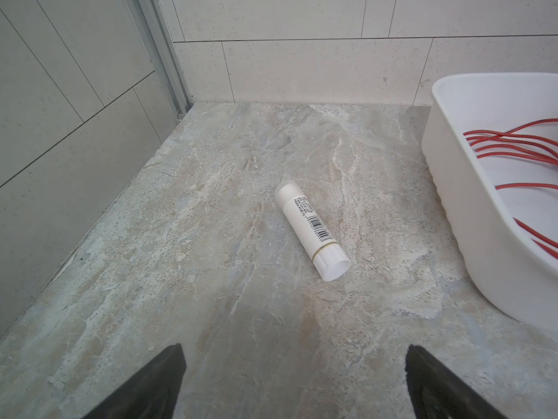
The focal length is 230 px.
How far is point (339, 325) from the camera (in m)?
0.164
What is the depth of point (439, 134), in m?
0.217
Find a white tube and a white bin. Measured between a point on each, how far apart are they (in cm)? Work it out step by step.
White tube: at (311, 232), depth ~ 18.5 cm
White bin: at (495, 254), depth ~ 14.2 cm
Difference across the image ~ 10.9 cm
Depth difference = 18.5 - 14.2 = 4.3 cm
Distance = sqrt(difference across the image**2 + depth difference**2) = sqrt(10.9**2 + 4.3**2) = 11.7 cm
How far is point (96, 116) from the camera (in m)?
0.296
